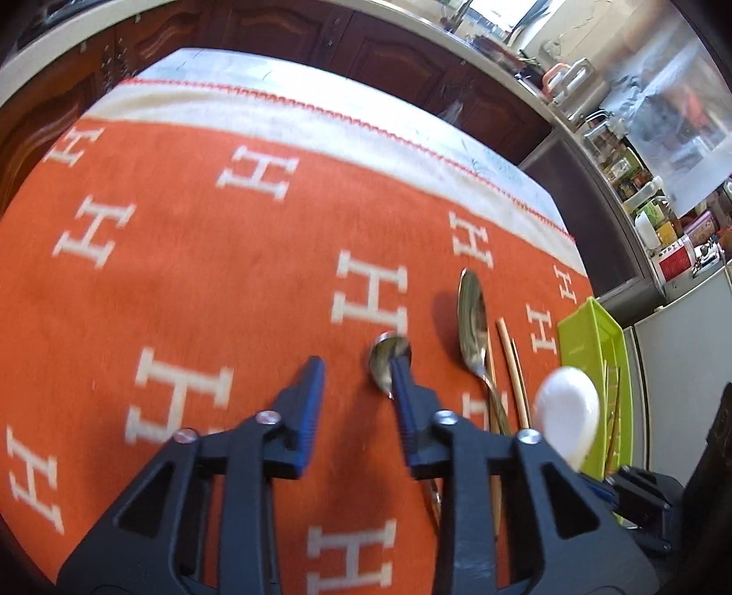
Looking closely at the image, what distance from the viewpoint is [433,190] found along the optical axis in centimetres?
23.6

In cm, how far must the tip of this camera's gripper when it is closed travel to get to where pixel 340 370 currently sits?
1.2

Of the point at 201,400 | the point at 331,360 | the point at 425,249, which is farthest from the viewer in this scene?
the point at 425,249

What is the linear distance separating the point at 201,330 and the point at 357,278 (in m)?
0.091

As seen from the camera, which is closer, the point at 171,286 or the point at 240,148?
the point at 171,286

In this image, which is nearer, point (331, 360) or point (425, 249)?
point (331, 360)

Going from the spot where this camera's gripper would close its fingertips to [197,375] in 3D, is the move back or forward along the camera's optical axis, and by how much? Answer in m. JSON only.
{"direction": "back", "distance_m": 0.023}

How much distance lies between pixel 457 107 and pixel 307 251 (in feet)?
2.734

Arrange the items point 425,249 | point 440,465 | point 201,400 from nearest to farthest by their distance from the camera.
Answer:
1. point 440,465
2. point 201,400
3. point 425,249

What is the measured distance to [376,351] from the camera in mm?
139

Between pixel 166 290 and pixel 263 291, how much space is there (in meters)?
0.051

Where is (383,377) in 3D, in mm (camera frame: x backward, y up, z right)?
(-135, -45, 13)

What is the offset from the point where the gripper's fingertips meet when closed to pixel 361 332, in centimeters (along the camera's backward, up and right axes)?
(-1.9, 1.1, 0.2)

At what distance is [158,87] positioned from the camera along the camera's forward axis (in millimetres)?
171

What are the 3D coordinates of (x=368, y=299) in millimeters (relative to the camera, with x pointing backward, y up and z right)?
(-160, -6, 6)

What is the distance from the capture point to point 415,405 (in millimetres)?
86

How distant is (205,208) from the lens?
14.3 cm

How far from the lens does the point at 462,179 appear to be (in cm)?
27.2

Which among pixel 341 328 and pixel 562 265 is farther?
pixel 562 265

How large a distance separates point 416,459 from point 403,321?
0.102 meters

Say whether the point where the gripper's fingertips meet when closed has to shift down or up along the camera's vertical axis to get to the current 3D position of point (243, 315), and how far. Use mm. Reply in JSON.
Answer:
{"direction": "up", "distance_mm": 21}

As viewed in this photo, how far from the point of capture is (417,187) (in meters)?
0.229

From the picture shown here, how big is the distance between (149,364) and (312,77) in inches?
13.49

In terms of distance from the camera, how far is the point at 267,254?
14.8cm

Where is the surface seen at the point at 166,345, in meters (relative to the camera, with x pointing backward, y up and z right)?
(-0.106, -0.027, -0.088)

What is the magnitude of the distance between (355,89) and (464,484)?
383mm

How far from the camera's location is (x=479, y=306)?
0.544 feet
